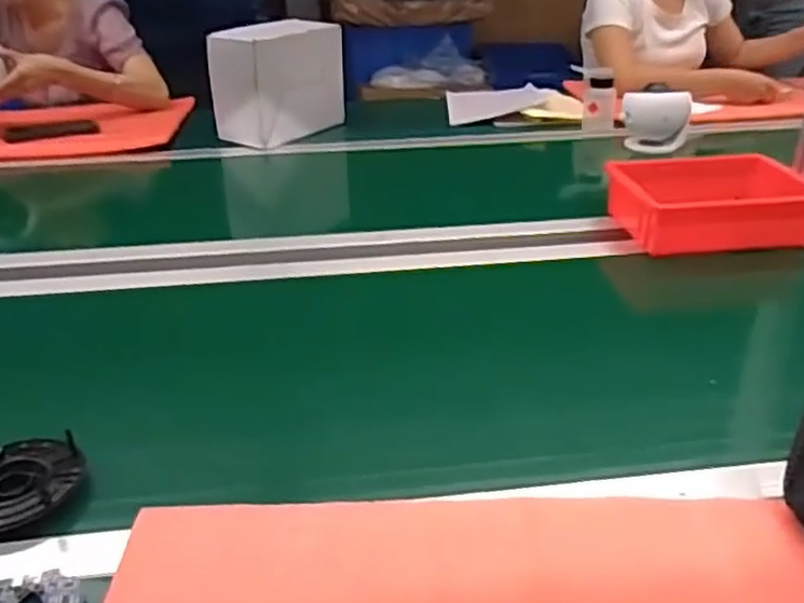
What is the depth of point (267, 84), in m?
1.335
